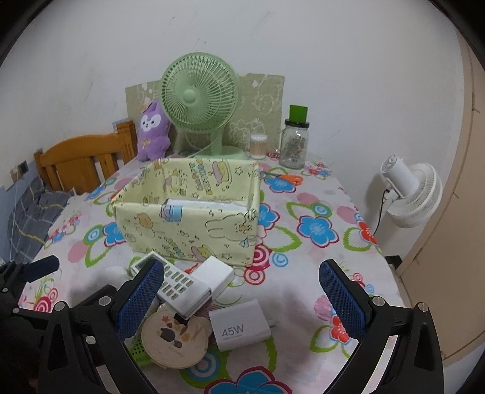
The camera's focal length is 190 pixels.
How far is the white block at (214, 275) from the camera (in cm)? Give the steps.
True size ≈ 4.2 cm
Edge pixels: (203, 262), (225, 288)
Size in the image = sqrt((225 - 203)^2 + (288 - 262)^2) = 34 px
Distance = focal length * true size / size in the image = 190 * 4.2 / 34 = 23.5 cm
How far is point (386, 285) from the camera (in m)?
0.21
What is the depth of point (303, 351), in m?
0.15
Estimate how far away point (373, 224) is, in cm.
81.0
